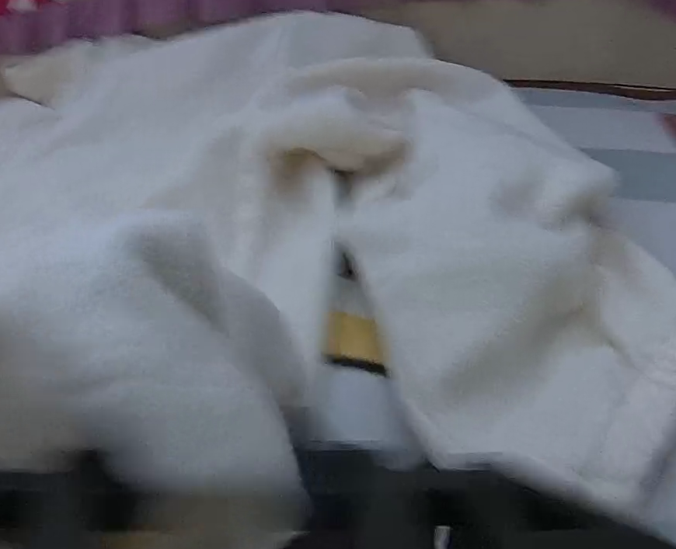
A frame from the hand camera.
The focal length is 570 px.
- depth difference (the point at (266, 175) farther than the point at (306, 340)): 79mm
- the point at (477, 309) camera distance: 228mm
- the point at (650, 508) distance from viewpoint: 183mm
- greater camera distance (the point at (483, 215), the point at (68, 162)): the point at (68, 162)
- the point at (600, 78) distance to camera: 442mm
- the point at (483, 215) to the point at (600, 78) dist: 295mm
